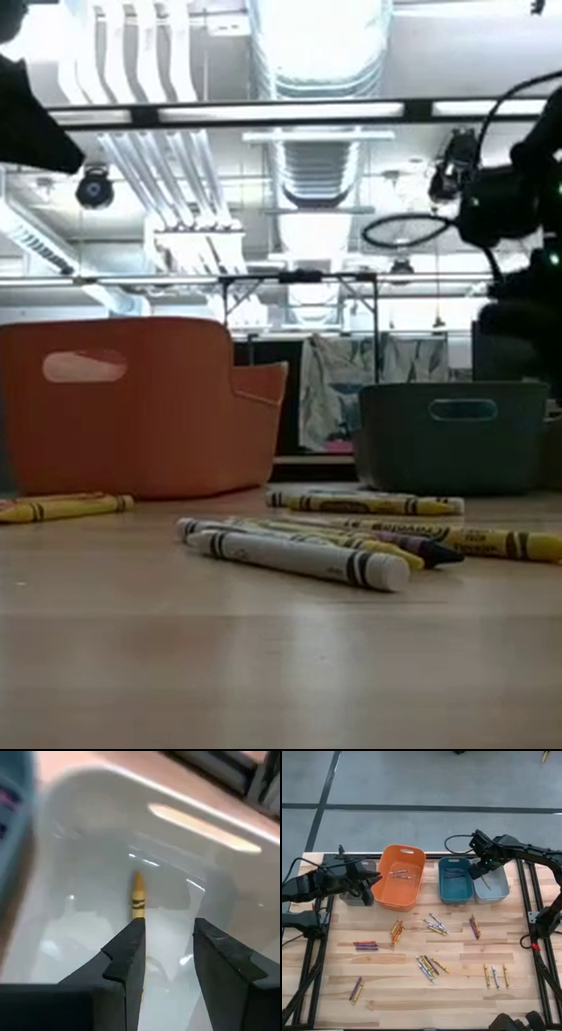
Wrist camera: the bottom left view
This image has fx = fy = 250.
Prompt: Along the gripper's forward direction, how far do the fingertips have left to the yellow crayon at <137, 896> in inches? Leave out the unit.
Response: 2.5

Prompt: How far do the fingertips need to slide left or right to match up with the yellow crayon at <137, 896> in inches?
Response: left by 0.8

